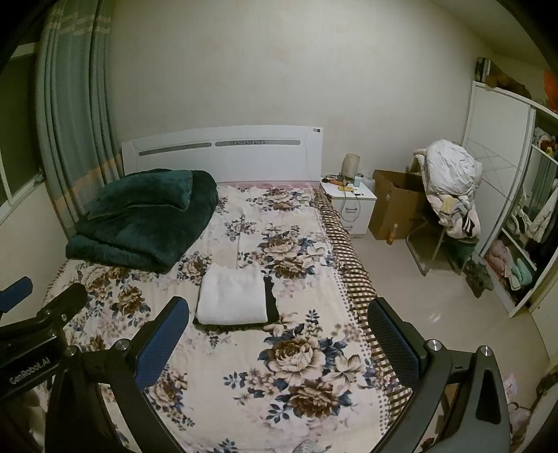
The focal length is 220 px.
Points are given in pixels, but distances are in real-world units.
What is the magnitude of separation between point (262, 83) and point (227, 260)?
51.14 inches

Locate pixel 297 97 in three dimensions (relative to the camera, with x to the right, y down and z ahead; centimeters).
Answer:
(14.5, -106.4, 139.2)

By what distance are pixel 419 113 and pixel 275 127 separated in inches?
55.39

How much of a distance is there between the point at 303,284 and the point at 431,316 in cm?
117.9

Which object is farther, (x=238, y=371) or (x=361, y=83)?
(x=361, y=83)

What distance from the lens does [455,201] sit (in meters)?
1.158

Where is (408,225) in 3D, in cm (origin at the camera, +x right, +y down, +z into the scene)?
(124.7, -10.4, 178.8)

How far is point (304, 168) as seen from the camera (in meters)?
1.694

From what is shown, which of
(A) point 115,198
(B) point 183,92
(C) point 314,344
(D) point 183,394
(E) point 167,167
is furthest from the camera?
(E) point 167,167

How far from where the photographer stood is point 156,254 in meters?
0.816

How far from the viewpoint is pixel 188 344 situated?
0.623 metres

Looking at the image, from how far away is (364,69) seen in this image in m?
1.244

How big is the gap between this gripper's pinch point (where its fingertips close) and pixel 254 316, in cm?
58.9

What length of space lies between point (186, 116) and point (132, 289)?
51.48 inches

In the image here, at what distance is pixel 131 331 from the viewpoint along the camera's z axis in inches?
24.27

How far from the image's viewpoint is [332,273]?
91.5cm

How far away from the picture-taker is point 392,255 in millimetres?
1745

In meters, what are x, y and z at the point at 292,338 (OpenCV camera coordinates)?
(0.048, 0.347, 0.674)

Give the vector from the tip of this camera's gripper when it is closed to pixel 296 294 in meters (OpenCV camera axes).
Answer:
(0.071, 0.192, 0.698)

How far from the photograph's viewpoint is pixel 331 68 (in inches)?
49.22

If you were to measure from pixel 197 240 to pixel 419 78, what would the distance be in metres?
2.281

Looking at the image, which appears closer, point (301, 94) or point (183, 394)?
point (183, 394)

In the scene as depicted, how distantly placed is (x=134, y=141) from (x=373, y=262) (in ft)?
7.451

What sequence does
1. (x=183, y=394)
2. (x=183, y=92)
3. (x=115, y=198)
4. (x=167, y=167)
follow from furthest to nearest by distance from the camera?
(x=167, y=167), (x=183, y=92), (x=115, y=198), (x=183, y=394)

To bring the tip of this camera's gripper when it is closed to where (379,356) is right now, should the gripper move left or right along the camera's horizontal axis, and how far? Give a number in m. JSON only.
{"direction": "right", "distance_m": 0.351}

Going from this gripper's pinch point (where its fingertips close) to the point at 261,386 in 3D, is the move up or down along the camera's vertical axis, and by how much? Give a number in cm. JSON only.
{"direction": "down", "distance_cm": 41.7}

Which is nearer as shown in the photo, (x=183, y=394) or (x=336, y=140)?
(x=183, y=394)
